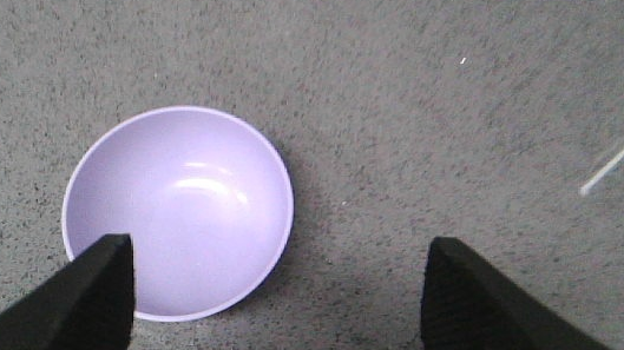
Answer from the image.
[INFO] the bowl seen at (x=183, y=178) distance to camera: 15.8 inches
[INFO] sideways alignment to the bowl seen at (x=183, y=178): Left 2.6 inches
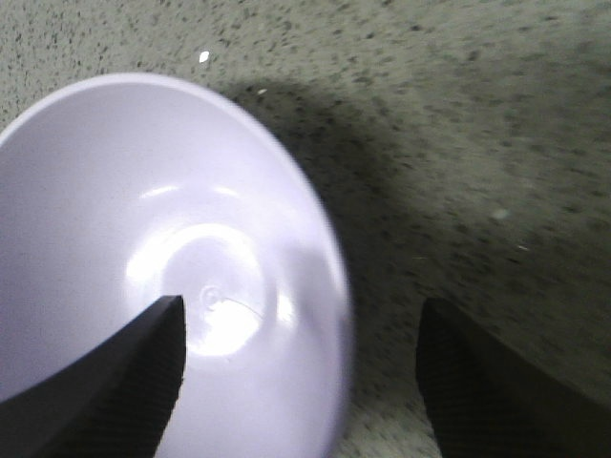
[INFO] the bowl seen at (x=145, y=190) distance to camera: 6.9 inches
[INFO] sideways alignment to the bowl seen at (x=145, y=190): Left 2.3 inches
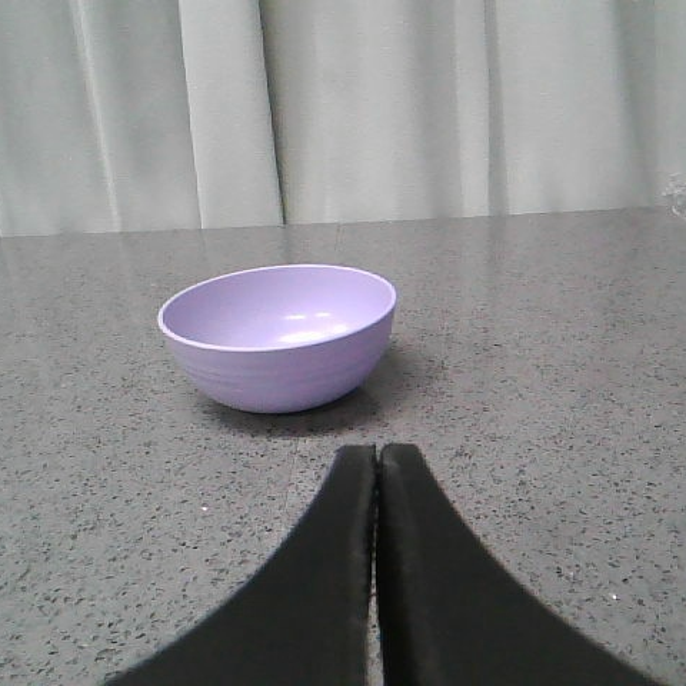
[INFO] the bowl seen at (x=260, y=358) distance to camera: 13.5 inches
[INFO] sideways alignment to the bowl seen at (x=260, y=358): Left 2.2 inches
